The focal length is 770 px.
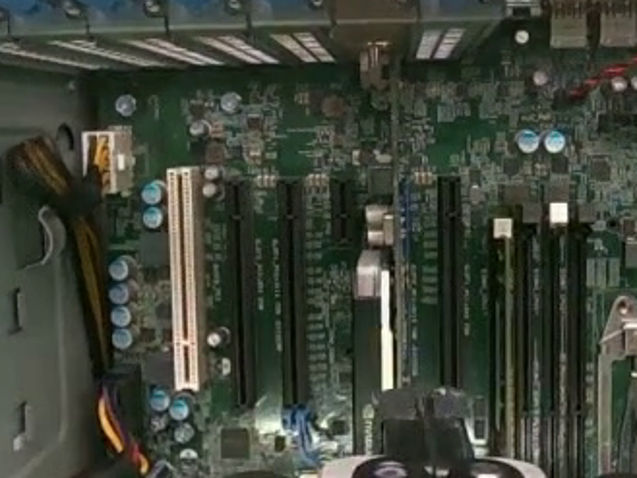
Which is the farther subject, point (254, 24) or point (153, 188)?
point (153, 188)

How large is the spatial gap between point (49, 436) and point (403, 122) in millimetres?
171

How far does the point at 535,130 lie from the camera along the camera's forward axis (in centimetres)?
28.3

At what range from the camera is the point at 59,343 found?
11.22 inches

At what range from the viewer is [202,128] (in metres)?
0.293

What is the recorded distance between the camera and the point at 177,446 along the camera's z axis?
0.316 metres

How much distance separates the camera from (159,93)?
29.7cm

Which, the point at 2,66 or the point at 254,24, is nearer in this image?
the point at 254,24

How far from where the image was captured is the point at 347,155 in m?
0.294

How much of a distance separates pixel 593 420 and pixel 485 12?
7.27 inches

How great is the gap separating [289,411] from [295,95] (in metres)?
0.124

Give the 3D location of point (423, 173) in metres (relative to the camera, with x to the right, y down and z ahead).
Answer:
(0.040, -0.026, 0.291)

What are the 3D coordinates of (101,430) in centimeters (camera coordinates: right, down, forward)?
(-8.5, 7.5, 31.4)

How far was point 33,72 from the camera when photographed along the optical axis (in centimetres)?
26.1

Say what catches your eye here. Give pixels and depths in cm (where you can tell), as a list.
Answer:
- gpu (426, 420)
- motherboard (330, 153): 29.4 cm

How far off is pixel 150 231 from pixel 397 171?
9.9 centimetres

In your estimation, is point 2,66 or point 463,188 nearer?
point 2,66

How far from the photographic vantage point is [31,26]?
0.622 ft
